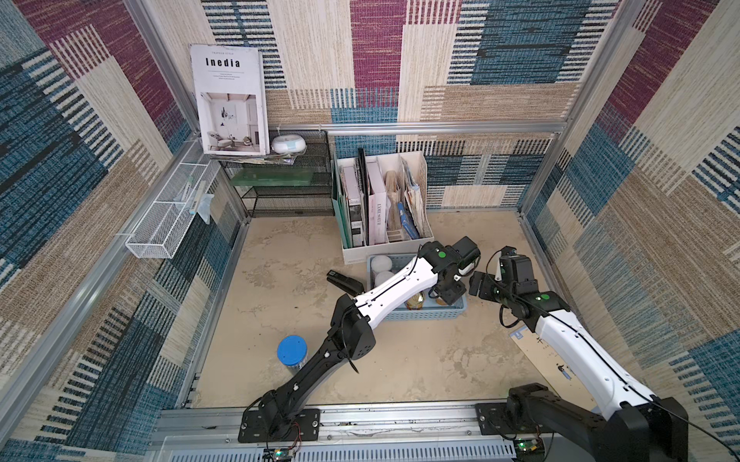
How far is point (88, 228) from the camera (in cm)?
58.5
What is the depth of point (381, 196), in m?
0.939
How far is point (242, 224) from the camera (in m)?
1.260
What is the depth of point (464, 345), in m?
0.880
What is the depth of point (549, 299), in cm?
57.9
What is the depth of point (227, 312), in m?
0.961
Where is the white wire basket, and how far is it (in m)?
(156, 235), 0.711 m
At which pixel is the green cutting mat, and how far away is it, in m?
(248, 176), 0.994 m
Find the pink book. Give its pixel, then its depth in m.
(376, 183), 0.964 m
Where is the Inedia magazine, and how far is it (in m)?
(232, 94), 0.782 m
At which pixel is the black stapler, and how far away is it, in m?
(350, 285), 0.961 m
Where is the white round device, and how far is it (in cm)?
(282, 143), 89.6 cm
